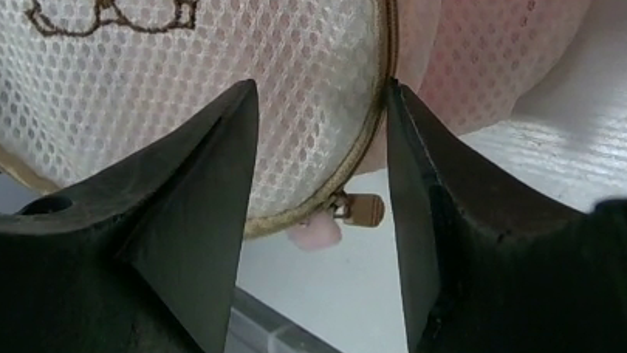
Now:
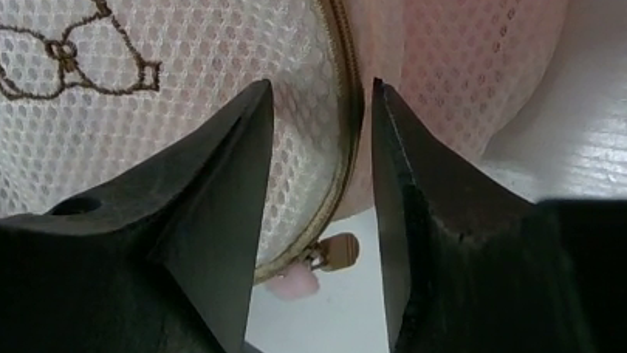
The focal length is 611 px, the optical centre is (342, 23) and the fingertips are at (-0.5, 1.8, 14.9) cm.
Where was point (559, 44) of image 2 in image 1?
[592, 5]
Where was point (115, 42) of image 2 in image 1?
out of view
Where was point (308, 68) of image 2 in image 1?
[349, 6]
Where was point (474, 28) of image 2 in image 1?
out of view
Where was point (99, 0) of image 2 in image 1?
out of view
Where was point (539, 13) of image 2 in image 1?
out of view
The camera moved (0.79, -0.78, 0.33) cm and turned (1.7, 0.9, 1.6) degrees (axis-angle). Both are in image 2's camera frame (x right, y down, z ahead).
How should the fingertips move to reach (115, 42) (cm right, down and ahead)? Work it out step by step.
Same point in image 1: out of view, so can't triangulate
Depth ≈ 14.8 cm
Right of the camera = (x − centre x) × depth / focal length = (115 − 342) × 14.8 / 611 = -5.5 cm
Down from the camera = (y − centre y) × depth / focal length = (42 − 23) × 14.8 / 611 = 0.5 cm
Offset = (right, down, depth) − fingertips = (-5.5, 0.5, 14.8) − (-0.5, 1.8, 14.9) = (-5.0, -1.3, -0.1) cm
If I closed now, would that point be between the fingertips? maybe
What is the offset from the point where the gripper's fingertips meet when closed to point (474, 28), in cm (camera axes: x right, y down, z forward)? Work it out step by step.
Same point in image 1: out of view, so can't triangulate
Depth ≈ 16.5 cm
Right of the camera = (x − centre x) × depth / focal length = (474 − 342) × 16.5 / 611 = 3.6 cm
Down from the camera = (y − centre y) × depth / focal length = (28 − 23) × 16.5 / 611 = 0.1 cm
Offset = (right, down, depth) − fingertips = (3.6, 0.1, 16.5) − (-0.5, 1.8, 14.9) = (4.1, -1.7, 1.6) cm
If I closed now, would that point be between the fingertips? no
